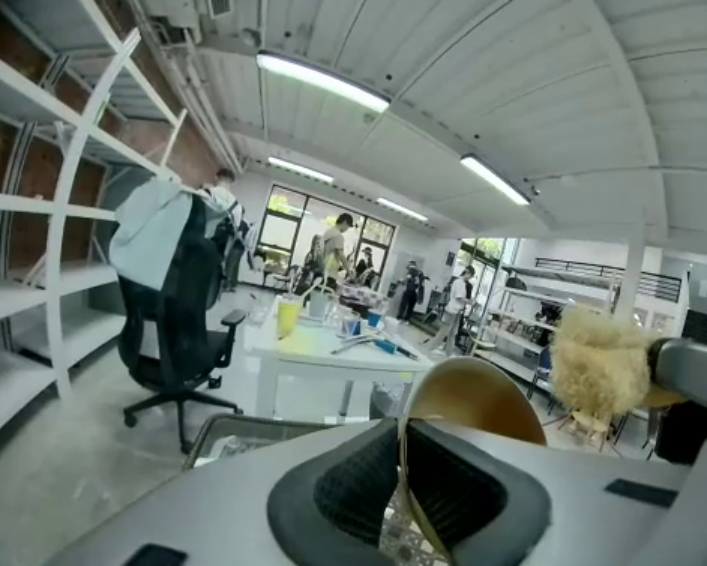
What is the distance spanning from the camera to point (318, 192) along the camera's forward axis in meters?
5.275

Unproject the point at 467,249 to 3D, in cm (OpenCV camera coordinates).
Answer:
(267.1, -84.0, 492.4)

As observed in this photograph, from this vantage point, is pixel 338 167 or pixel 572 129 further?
pixel 338 167

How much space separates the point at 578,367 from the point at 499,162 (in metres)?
3.341

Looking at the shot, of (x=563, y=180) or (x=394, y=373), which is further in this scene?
(x=563, y=180)

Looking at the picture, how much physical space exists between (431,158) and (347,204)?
106.53 inches

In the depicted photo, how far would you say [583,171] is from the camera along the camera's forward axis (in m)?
1.678

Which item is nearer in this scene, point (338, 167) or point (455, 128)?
point (455, 128)

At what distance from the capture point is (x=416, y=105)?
6.853 ft

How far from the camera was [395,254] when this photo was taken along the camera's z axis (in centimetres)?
528.8

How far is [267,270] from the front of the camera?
5.338 metres

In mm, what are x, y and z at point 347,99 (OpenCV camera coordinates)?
(-152, -2145, 2337)

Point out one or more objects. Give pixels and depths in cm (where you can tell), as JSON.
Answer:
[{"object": "bowl", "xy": [478, 397]}, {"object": "scrubber", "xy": [602, 362], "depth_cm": 6.2}]

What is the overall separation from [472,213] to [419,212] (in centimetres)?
113.3

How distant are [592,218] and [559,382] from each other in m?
4.272

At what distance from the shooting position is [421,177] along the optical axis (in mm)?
3686

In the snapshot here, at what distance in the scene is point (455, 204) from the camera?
4.189m

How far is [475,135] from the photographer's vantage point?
216.1 cm
